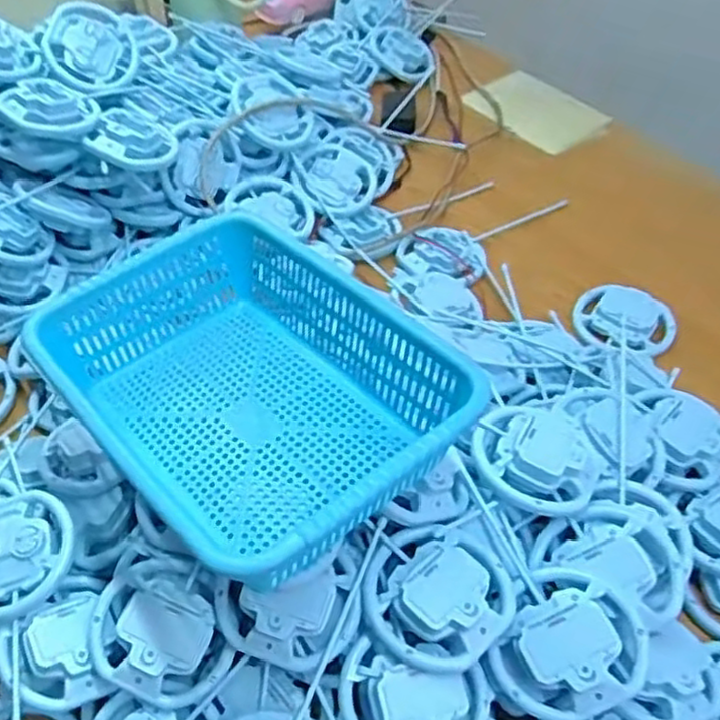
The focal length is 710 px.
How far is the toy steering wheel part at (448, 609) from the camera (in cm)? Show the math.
Opposite edges: (362, 600), (516, 600)
True span ≈ 10.8 cm
Span in pixels = 516 - 362 = 154 px
Depth = focal length · true span / span in pixels = 710 · 10.8 / 154 = 49.8 cm
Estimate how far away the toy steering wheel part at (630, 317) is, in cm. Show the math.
Opposite edges: (572, 309), (676, 332)
True span ≈ 11.7 cm
Span in pixels = √((676 - 572)² + (332 - 309)²) = 107 px
Depth = focal length · true span / span in pixels = 710 · 11.7 / 107 = 77.6 cm
